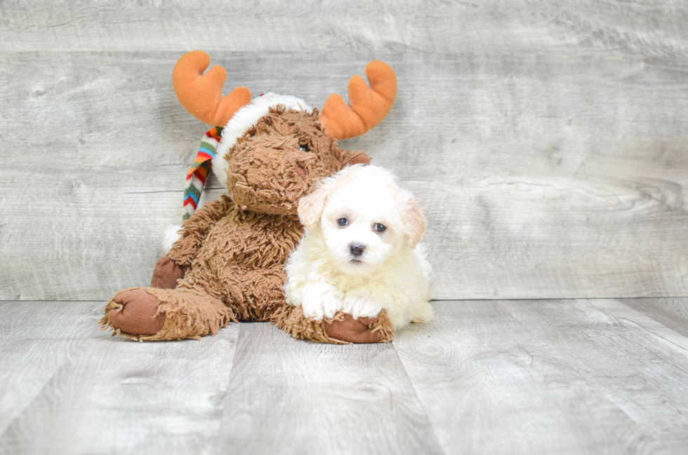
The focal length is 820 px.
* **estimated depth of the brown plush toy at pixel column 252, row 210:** 938 mm
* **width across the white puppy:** 148 mm
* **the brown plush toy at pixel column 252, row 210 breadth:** 290 mm
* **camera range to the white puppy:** 843 mm
